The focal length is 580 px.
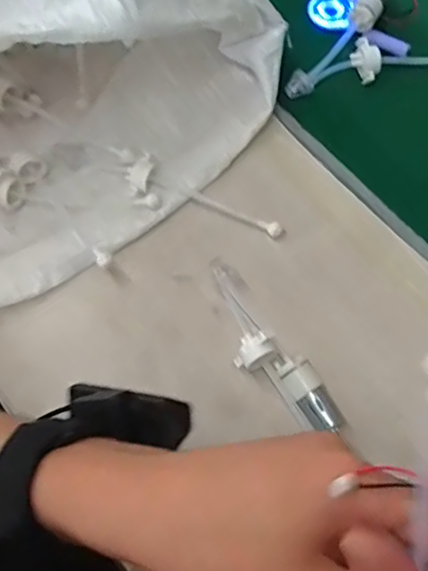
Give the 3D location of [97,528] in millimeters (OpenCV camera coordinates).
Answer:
(-45, 94, 237)

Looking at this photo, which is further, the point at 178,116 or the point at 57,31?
the point at 178,116

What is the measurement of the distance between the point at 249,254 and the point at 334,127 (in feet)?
0.604

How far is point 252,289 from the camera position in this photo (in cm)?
48.0

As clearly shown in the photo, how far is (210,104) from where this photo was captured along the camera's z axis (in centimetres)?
56.1

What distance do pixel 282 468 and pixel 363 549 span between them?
51mm

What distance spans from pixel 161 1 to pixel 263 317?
24.8cm

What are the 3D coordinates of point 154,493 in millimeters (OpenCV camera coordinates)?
(-23, 83, 241)

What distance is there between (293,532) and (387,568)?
40 mm

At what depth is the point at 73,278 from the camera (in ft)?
1.654

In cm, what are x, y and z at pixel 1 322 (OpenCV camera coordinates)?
(-17.2, 2.9, 49.5)

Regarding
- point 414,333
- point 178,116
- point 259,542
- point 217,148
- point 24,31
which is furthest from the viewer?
point 178,116

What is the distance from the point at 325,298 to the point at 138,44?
12.00 inches

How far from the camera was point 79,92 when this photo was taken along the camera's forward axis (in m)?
0.555

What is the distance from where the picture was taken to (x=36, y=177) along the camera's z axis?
0.539m

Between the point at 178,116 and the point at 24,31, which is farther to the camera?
the point at 178,116

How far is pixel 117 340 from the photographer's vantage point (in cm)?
48.0

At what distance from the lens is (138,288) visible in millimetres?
493

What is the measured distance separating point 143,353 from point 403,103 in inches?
14.07

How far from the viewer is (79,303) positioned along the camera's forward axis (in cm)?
49.5

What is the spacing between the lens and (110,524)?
236 millimetres

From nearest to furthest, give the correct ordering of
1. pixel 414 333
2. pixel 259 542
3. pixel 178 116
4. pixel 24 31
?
pixel 259 542 → pixel 24 31 → pixel 414 333 → pixel 178 116

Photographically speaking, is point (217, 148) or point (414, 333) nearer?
point (414, 333)
